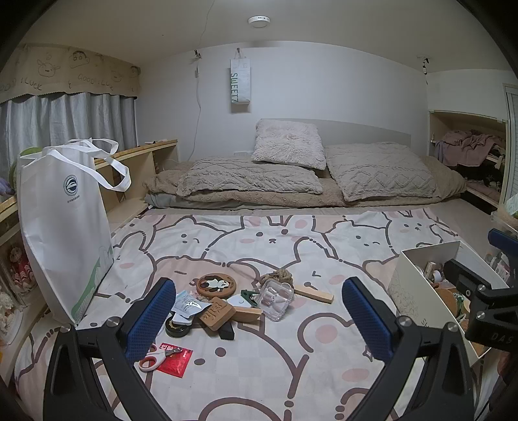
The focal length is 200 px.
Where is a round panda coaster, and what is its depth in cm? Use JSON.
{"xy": [211, 285], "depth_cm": 45.4}
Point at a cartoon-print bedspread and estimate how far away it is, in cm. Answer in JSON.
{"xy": [308, 366], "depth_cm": 26.2}
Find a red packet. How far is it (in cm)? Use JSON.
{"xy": [175, 364], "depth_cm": 25.9}
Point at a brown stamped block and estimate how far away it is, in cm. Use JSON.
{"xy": [220, 312], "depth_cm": 35.2}
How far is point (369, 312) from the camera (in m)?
0.07
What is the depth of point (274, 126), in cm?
102.3
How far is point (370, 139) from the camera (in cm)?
112.4
